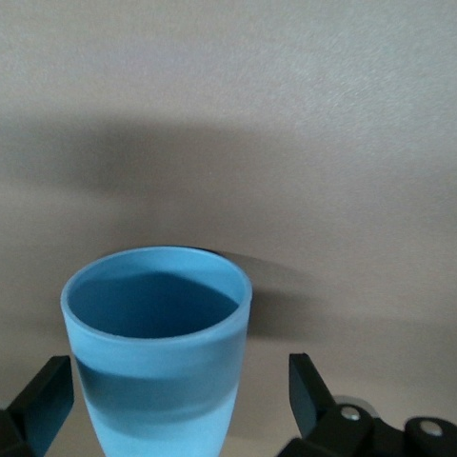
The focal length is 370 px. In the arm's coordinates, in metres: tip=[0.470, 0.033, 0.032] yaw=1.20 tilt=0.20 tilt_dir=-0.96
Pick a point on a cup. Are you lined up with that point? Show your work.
Cup: pixel (156, 353)
Going straight down, the gripper lands at: (181, 364)
Error right in the image: about -0.003 m
Error up in the image: about 0.025 m
Image right, in the arm's axes = (cos(yaw), sin(yaw)) = (cos(1.20), sin(1.20)) = (0.362, 0.932)
Image up, in the arm's axes = (-sin(yaw), cos(yaw)) = (-0.932, 0.362)
Move = error right * image right + error up * image up = -0.003 * (0.362, 0.932) + 0.025 * (-0.932, 0.362) = (-0.024, 0.006) m
Goal = tip + move = (0.470, 0.033) + (-0.024, 0.006) = (0.446, 0.039) m
Distance to move = sqrt((-0.024)^2 + 0.006^2) = 0.025 m
Lined up (within 0.02 m)? 0.025 >= 0.02, so no
